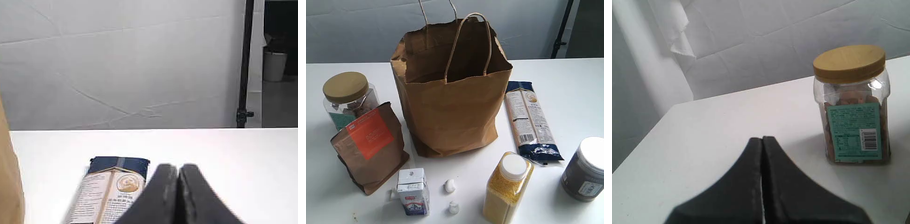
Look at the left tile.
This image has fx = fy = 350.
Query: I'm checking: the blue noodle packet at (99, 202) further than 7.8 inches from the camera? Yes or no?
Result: yes
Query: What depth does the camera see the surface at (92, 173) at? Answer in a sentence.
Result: The depth is 22 inches.
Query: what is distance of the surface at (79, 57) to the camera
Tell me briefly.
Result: Maybe 39 inches.
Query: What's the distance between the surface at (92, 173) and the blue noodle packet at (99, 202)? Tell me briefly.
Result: Just about 3 inches.
